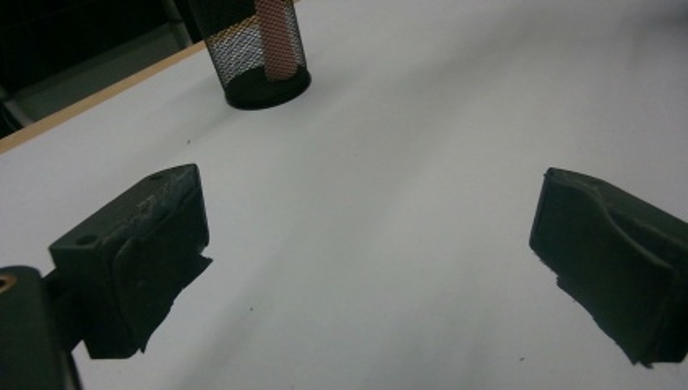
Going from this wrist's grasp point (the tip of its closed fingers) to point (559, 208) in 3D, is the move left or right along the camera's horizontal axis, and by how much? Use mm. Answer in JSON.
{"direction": "right", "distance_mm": 38}

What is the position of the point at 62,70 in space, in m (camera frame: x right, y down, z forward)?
(-1.127, -0.497, 1.397)

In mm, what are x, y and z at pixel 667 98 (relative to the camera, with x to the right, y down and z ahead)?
(221, -66, 239)

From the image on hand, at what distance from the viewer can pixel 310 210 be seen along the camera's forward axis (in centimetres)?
20.9

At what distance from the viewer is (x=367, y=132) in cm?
26.1

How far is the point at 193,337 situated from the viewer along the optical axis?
0.521ft

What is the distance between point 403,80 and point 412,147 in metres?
0.102

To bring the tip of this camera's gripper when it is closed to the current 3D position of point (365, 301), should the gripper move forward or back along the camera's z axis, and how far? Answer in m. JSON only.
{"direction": "forward", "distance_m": 0.048}

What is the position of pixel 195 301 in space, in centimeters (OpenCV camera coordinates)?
(-7.3, 5.2, 17.3)

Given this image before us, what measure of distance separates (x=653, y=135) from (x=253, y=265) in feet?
0.814

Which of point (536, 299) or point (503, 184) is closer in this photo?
point (536, 299)

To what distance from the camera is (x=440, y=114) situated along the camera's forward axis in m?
0.265

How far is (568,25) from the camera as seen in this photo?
35.5cm

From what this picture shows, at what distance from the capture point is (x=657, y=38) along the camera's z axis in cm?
30.6

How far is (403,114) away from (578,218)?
0.211 meters

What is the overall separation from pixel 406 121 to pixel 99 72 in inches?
67.65

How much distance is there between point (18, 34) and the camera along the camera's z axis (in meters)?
1.286

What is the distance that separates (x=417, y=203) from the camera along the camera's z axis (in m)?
0.200

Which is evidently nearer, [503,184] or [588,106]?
[503,184]

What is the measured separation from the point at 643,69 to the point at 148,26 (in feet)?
6.224

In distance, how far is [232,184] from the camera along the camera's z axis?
0.239m

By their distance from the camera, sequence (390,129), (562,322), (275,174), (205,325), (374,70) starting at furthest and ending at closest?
(374,70) > (390,129) > (275,174) > (205,325) > (562,322)

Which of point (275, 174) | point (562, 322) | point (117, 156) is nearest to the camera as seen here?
point (562, 322)

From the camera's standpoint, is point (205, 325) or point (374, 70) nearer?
point (205, 325)

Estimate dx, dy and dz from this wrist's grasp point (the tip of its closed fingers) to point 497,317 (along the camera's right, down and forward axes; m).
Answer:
(0.053, 0.049, 0.033)

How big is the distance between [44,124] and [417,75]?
421mm

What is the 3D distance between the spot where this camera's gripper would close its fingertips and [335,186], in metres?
0.112
